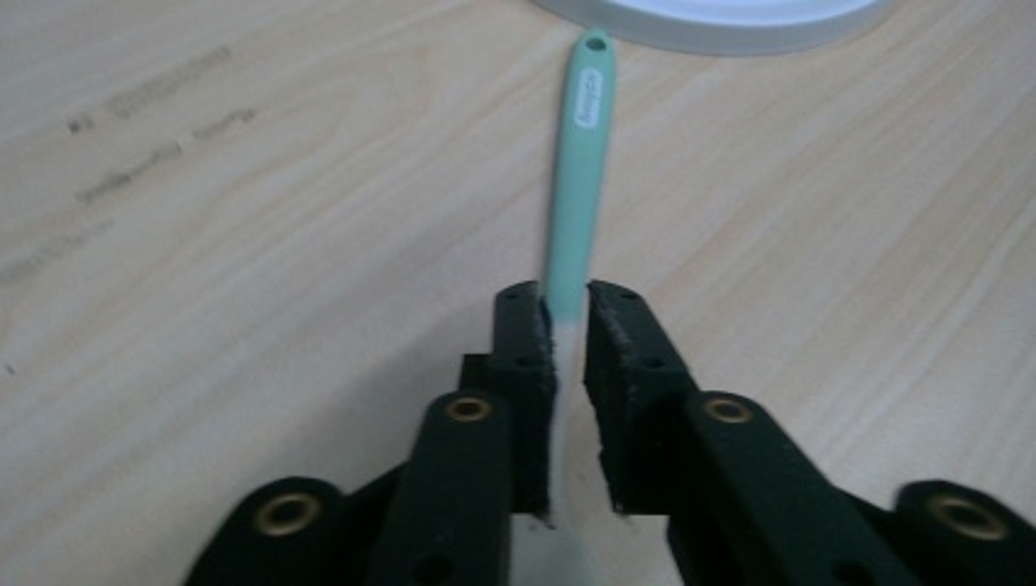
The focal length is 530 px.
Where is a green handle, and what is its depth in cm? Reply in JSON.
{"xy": [585, 128], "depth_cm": 16.3}
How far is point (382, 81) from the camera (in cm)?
16.8
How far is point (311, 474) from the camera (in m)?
0.119
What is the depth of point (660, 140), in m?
0.167
